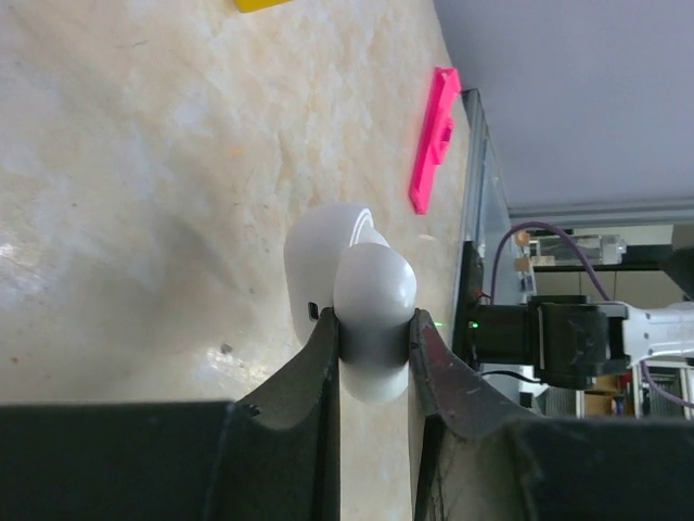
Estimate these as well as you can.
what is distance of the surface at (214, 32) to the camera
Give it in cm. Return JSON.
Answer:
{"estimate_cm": 17.4}
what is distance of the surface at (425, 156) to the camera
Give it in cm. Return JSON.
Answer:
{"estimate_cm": 37.8}
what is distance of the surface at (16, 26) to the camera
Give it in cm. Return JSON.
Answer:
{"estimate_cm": 11.5}
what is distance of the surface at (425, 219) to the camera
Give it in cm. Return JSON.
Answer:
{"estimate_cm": 40.1}
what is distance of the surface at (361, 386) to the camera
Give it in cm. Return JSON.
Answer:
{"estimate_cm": 14.3}
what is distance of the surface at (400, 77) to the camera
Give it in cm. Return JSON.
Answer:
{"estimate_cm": 35.0}
